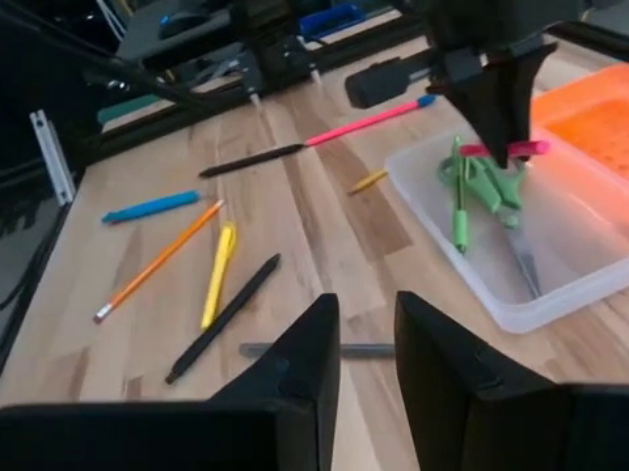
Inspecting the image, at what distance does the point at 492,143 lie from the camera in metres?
0.288

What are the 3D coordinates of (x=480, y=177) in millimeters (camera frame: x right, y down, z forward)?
(150, -53, 379)

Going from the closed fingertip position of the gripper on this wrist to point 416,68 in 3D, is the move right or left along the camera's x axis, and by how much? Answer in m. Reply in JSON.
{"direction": "right", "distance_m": 0.051}

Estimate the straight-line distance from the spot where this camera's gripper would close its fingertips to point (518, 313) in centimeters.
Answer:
18.6

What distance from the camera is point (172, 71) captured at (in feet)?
3.318

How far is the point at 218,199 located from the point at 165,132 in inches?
11.02

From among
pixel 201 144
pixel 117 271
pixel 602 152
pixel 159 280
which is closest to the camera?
pixel 602 152

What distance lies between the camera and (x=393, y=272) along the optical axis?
0.349 meters

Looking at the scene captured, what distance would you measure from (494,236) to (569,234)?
5.4cm

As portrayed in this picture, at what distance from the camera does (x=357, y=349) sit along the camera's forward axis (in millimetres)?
302

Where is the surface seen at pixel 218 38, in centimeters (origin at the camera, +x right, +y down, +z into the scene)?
(-21.9, -45.0, 96.9)

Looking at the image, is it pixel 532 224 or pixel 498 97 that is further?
pixel 532 224

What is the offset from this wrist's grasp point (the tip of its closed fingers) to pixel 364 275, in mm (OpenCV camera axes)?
(30, 15, 248)

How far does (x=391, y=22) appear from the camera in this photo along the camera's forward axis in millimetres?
756

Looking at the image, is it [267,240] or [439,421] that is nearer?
[439,421]

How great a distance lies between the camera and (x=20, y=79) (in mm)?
625

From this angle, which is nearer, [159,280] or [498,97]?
[498,97]

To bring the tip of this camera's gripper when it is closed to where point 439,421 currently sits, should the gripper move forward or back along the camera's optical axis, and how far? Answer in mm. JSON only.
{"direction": "back", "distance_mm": 38}

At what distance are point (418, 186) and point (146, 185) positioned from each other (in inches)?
15.39

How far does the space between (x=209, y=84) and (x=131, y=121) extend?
16.7cm

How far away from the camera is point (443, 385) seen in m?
0.068

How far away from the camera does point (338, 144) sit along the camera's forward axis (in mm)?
528

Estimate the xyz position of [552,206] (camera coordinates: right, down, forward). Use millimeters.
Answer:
(197, -25, 346)

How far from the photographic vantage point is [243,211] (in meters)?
0.481

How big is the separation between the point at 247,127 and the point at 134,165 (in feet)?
0.621

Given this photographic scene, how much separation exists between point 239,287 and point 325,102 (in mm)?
352

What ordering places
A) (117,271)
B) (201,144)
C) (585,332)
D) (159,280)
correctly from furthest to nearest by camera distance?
(201,144) > (117,271) > (159,280) > (585,332)
